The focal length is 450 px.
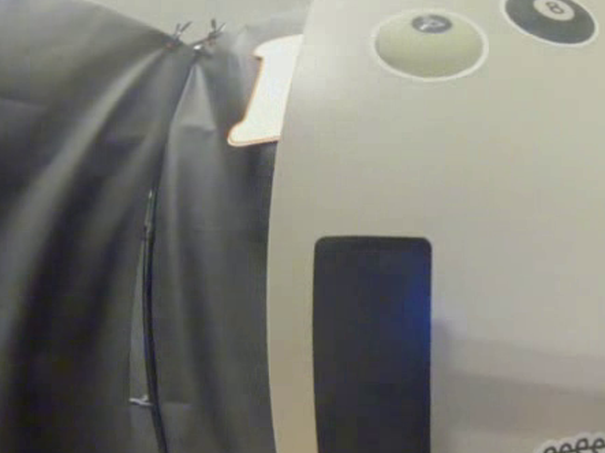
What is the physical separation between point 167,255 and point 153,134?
29.2 cm

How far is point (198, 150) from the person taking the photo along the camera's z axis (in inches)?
31.76

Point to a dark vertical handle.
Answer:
[372,431]

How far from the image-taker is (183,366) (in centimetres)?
71.2

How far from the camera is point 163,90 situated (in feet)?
2.921

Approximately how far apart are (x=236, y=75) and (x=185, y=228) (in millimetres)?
340

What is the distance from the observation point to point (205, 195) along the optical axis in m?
0.768

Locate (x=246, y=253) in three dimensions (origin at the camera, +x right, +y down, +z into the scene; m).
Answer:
(-0.087, 0.043, 0.699)

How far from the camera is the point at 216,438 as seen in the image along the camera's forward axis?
0.658 meters

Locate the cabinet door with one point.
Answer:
[604, 288]

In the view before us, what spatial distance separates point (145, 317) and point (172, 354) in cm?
9.8

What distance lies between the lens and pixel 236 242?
712mm

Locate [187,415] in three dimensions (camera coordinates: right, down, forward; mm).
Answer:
(-219, 339, 692)

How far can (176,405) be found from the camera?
70.6cm

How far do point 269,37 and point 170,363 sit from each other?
70.0 centimetres

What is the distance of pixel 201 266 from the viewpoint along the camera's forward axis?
0.735 metres
